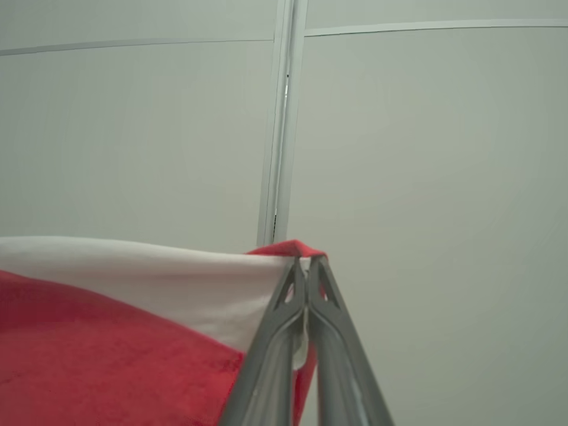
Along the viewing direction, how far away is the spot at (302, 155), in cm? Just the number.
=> 69.0
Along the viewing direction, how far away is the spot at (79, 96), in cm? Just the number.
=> 85.3
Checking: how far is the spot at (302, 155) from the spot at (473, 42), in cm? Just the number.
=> 43.3
